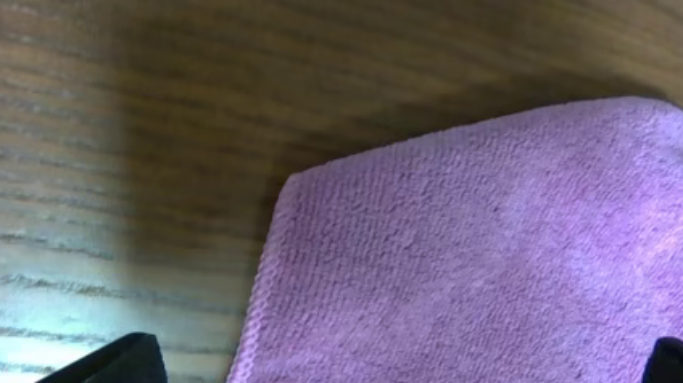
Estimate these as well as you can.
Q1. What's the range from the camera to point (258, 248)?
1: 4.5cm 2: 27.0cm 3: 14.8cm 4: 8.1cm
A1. 3

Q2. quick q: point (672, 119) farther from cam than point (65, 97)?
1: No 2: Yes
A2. 2

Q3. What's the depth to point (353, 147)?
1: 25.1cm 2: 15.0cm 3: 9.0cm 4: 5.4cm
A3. 2

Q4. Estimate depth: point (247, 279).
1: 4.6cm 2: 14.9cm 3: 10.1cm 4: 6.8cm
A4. 2

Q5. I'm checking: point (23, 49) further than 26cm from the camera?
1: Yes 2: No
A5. 2

